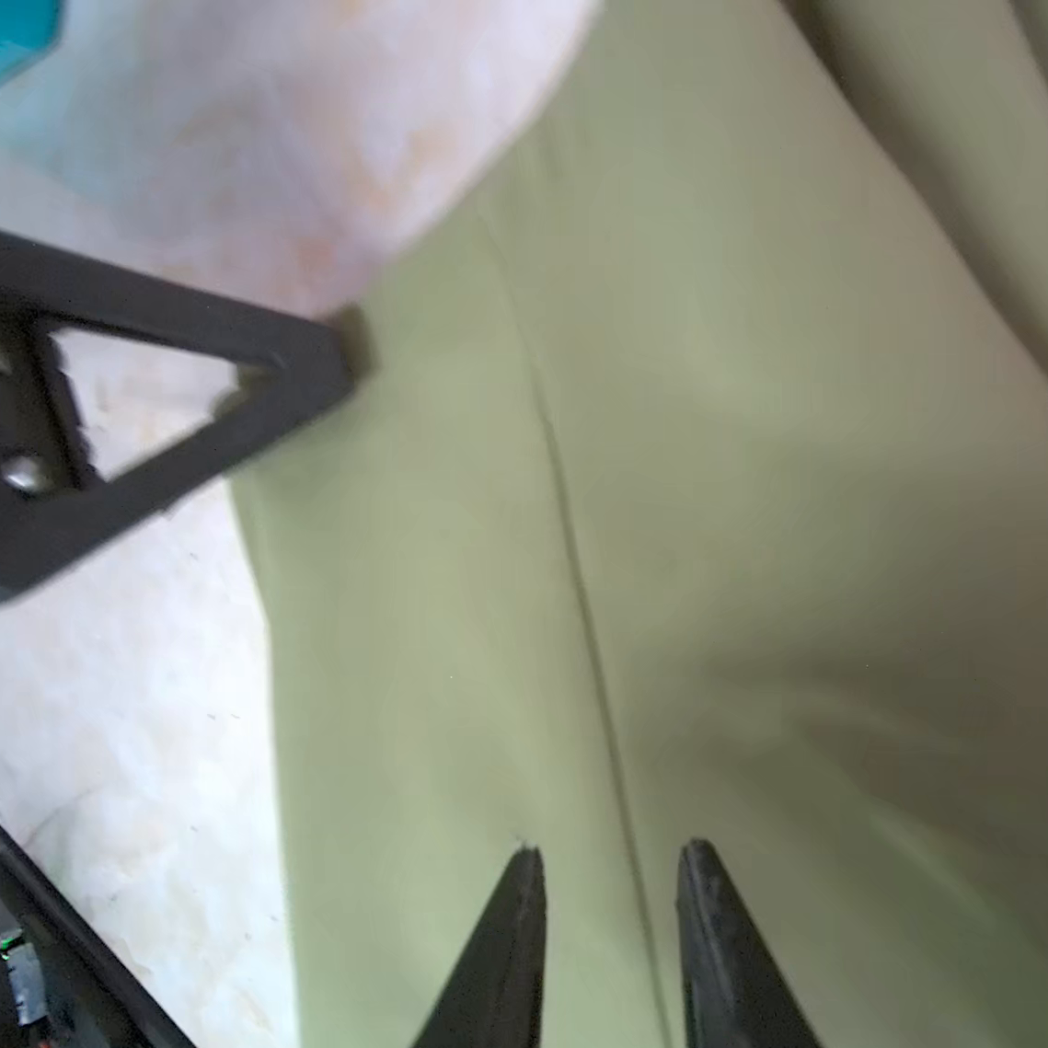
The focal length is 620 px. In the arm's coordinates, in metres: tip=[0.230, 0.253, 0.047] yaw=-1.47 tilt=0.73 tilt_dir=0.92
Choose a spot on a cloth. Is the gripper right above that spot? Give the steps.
Cloth: pixel (802, 479)
Where the gripper would land: (705, 817)
Offset right in the image ≈ 0.020 m
Offset up in the image ≈ 0.060 m
Image right, in the arm's axes = (cos(yaw), sin(yaw)) = (cos(-1.47), sin(-1.47)) = (0.101, -0.995)
Image up, in the arm's axes = (-sin(yaw), cos(yaw)) = (0.995, 0.101)
Move = offset right × image right + offset up × image up = 0.020 × (0.101, -0.995) + 0.060 × (0.995, 0.101) = (0.062, -0.014) m
Target = tip + move = (0.230, 0.253) + (0.062, -0.014) = (0.292, 0.239) m
Distance to move = √(0.062² + (-0.014)²) = 0.064 m
Lined up (within 0.02 m)? 0.064 ≥ 0.02, so no
